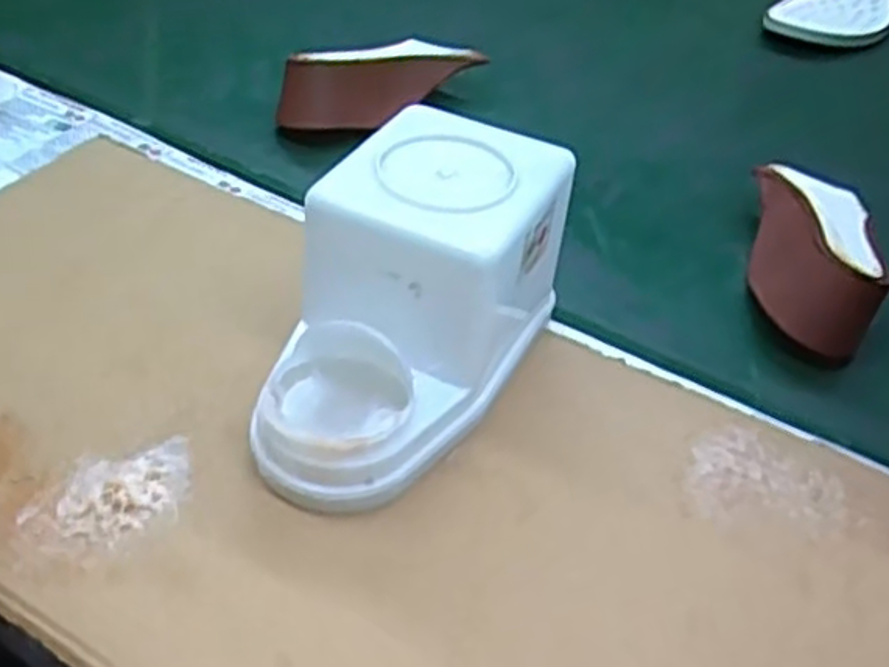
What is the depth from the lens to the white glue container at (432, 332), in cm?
45.0
